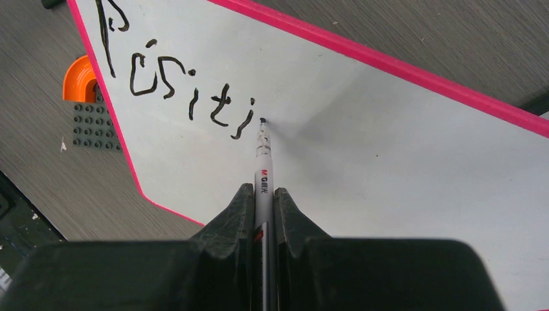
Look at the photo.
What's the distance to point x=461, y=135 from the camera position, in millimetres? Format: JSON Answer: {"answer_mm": 154}
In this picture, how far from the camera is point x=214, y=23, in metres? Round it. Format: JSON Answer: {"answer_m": 0.14}
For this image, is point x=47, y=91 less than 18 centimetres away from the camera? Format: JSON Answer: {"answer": false}
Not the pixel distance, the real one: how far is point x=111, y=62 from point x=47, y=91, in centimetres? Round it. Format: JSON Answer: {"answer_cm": 29}
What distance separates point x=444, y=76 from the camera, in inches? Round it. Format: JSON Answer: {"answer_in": 14}
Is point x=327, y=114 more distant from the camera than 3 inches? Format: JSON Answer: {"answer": true}
